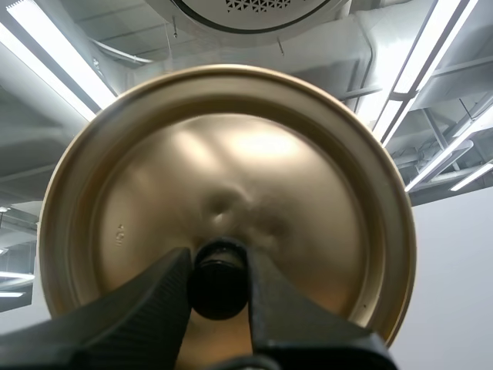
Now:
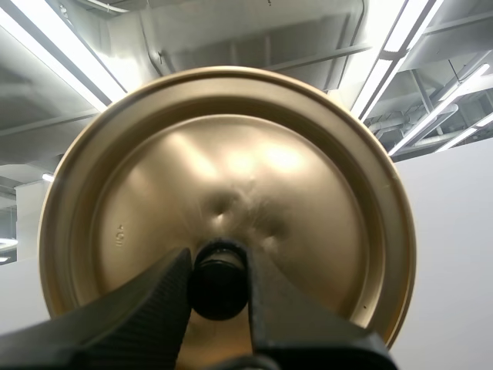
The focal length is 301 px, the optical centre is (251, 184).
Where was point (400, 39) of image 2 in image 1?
[410, 81]
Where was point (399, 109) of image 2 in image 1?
[412, 145]
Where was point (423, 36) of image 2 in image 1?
[431, 78]
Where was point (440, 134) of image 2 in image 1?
[456, 170]
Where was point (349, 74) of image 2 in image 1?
[361, 114]
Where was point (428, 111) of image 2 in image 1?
[442, 147]
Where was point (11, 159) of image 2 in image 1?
[37, 196]
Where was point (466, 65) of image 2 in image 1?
[477, 103]
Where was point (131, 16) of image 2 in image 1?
[155, 66]
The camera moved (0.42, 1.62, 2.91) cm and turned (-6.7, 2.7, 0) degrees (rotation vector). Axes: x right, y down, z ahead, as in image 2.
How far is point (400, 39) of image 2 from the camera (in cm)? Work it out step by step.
Same point in image 1: (410, 81)
Lens distortion: small
Corrected for the turn = (410, 81) rotated by (6.7, -2.7, 0) degrees = (399, 43)
Disparity in y = 43 − 39 = 4 px, too small to triangulate
Estimated depth ≈ 197.0 cm
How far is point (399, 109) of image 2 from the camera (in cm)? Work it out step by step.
Same point in image 1: (412, 145)
Lens distortion: small
Corrected for the turn = (412, 145) rotated by (6.7, -2.7, 0) degrees = (397, 110)
Disparity in x = 397 − 399 = -2 px, too small to triangulate
Estimated depth ≈ 401.3 cm
